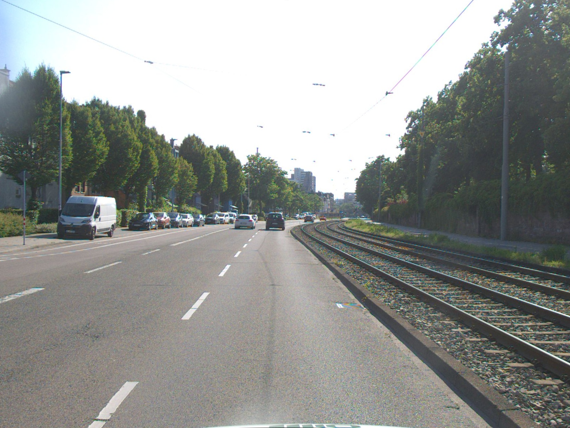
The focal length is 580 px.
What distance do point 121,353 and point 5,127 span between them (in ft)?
116

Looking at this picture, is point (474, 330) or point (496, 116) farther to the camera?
point (496, 116)

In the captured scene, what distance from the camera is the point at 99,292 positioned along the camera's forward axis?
1131cm

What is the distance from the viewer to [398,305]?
990 cm

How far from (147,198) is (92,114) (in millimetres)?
25446

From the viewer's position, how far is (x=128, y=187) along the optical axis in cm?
5984

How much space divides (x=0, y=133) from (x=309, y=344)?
3544 centimetres

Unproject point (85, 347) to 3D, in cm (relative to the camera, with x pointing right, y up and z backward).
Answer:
(-229, -146, -662)

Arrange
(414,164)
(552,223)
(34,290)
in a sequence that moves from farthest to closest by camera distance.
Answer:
(414,164), (552,223), (34,290)

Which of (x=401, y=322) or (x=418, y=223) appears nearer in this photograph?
(x=401, y=322)

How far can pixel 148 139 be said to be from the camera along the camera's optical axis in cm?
5912

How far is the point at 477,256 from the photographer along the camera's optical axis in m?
22.9

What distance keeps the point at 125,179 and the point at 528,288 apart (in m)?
44.7

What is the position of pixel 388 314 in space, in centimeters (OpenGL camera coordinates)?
(157, -145, -877)

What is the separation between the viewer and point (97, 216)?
3437 cm

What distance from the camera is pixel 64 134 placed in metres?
39.2

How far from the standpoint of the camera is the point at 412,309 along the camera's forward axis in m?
10.0

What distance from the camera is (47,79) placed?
125 ft

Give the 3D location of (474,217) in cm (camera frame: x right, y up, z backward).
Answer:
(1275, -22, -3865)

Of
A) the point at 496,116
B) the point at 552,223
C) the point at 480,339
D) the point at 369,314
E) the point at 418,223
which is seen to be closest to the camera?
the point at 480,339

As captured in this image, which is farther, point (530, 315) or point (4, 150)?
point (4, 150)

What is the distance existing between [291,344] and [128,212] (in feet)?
169

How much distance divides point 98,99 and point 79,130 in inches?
474
